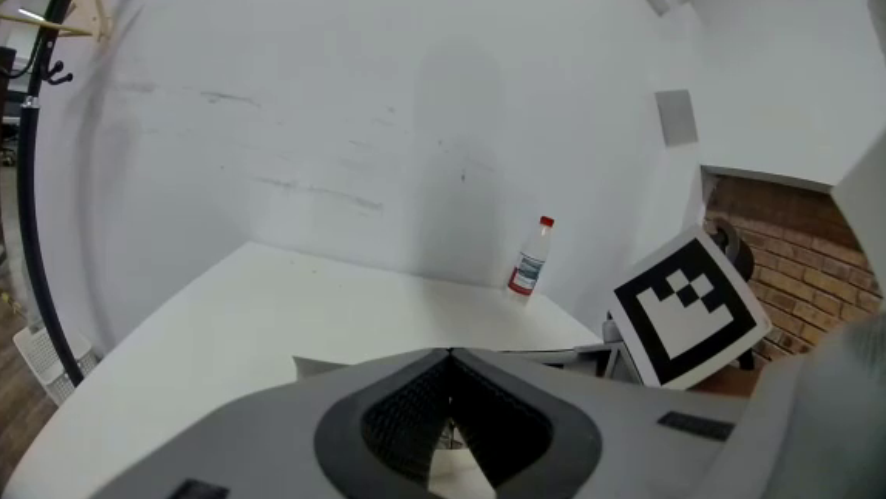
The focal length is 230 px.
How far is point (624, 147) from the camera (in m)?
0.701
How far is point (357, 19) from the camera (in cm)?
39.7
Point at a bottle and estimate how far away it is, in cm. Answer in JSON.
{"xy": [525, 277], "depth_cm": 53.8}
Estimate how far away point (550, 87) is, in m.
0.567
